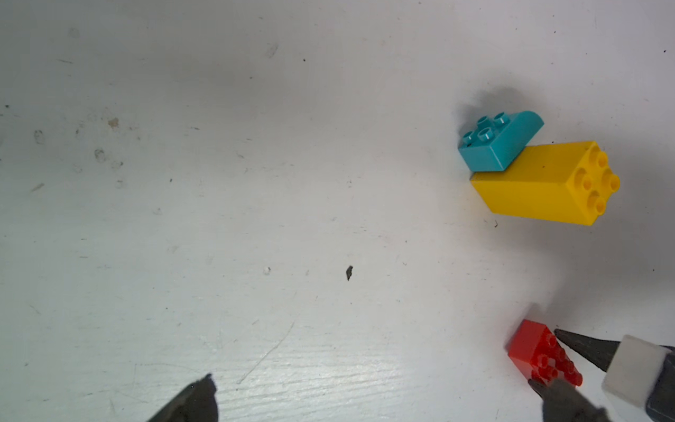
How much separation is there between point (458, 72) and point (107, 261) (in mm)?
228

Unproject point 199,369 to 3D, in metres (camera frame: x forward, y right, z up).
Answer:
(0.199, -0.070, -0.077)

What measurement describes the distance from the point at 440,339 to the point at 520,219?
0.352ft

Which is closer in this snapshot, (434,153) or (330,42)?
(330,42)

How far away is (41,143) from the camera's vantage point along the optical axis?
0.559 ft

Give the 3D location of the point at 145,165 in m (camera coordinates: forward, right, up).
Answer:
(0.183, -0.091, 0.021)

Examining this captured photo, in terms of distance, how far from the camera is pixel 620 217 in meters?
0.307

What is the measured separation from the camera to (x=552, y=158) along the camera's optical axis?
19.4 centimetres

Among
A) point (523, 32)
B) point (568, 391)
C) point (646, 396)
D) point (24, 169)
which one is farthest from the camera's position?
point (523, 32)

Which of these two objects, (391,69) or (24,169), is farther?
(391,69)

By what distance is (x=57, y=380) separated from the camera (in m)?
0.180

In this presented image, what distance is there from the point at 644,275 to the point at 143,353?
0.425m

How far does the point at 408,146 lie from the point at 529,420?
24.0 cm

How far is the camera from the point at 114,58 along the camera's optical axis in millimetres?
176

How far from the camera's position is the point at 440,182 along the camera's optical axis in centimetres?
23.8

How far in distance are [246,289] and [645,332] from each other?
1.293ft

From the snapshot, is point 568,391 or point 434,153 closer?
point 568,391

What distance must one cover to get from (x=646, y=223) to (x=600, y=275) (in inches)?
3.22

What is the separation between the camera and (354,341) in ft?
0.743

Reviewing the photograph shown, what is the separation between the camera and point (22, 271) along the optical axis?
0.567 ft

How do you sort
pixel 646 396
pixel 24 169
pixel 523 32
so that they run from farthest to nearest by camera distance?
pixel 523 32 > pixel 646 396 > pixel 24 169

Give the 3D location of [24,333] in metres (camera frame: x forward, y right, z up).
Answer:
(0.175, -0.135, -0.050)

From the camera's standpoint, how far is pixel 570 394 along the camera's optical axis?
0.263 feet
